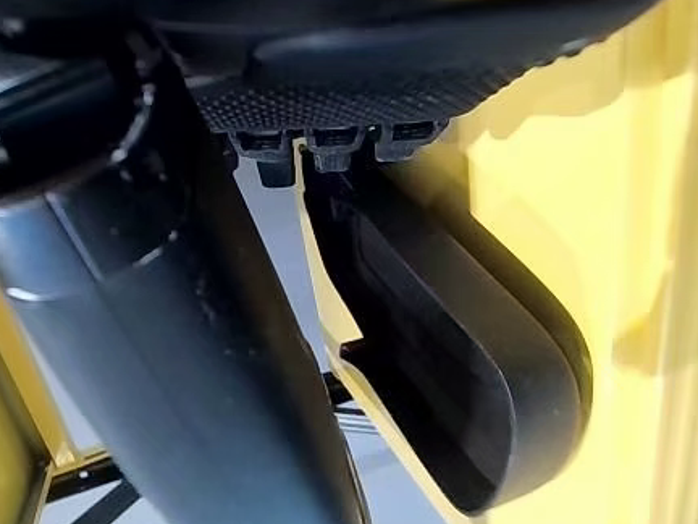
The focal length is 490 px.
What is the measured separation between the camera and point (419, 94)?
70 millimetres

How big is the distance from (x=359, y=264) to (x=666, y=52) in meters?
0.288

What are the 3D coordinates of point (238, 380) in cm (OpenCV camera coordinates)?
(-1.4, 1.5, 5.9)

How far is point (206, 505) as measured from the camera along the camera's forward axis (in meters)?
0.065

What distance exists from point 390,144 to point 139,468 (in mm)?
78

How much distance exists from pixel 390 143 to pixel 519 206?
13.4 centimetres

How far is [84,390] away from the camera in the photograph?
0.055 meters

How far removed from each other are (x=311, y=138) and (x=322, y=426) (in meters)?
0.061

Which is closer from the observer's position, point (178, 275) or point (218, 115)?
point (178, 275)

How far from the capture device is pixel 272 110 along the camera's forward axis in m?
0.074

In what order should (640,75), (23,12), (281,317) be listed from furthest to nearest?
(640,75) → (281,317) → (23,12)

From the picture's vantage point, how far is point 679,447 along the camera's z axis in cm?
19.4

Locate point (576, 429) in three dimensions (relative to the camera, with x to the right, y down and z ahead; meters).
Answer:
(0.098, 0.073, 0.222)

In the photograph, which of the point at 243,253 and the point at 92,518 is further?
the point at 92,518

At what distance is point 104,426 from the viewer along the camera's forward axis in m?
0.058

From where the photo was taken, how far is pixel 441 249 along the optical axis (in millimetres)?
266

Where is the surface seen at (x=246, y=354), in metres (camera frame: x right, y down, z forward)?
(-0.013, 0.012, 0.059)

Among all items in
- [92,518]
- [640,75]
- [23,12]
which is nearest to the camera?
[23,12]

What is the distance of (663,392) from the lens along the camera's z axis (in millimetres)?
184

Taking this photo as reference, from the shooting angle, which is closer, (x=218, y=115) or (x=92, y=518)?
(x=218, y=115)

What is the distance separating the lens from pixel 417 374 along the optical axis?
36.2cm

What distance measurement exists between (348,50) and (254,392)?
41mm

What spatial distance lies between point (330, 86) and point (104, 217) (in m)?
0.035
